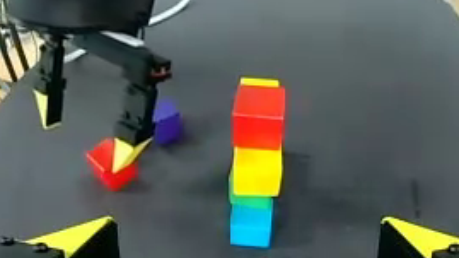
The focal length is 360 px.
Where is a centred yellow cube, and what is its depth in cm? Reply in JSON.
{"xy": [256, 168], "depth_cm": 22.7}
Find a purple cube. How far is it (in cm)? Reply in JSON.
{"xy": [166, 117], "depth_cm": 33.7}
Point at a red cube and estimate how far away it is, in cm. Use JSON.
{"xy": [260, 105], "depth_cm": 22.0}
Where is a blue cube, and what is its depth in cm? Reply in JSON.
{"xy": [253, 224], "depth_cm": 25.4}
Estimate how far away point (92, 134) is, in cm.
35.3
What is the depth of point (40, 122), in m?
0.36
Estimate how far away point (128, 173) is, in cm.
30.7
